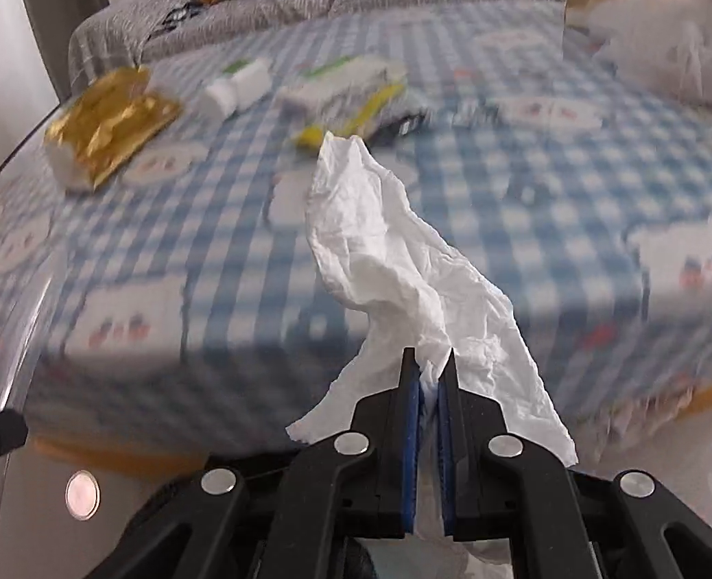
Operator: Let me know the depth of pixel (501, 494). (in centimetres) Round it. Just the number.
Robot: 7
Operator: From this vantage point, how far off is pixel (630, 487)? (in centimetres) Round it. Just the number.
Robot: 6
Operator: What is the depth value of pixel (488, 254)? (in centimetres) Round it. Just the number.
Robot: 21
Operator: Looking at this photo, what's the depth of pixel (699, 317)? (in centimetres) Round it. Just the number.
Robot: 19
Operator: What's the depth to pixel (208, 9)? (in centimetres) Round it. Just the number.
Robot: 118
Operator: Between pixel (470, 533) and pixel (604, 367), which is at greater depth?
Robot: pixel (604, 367)
